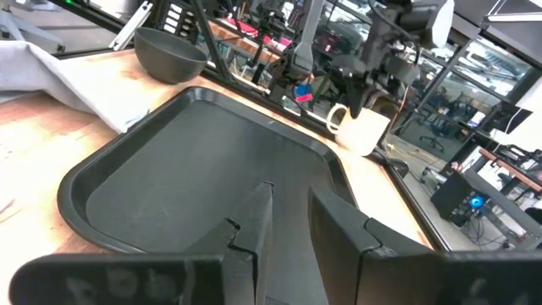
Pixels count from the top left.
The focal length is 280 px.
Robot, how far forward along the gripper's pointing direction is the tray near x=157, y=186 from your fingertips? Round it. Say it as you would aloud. seven inches
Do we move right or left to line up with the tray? left
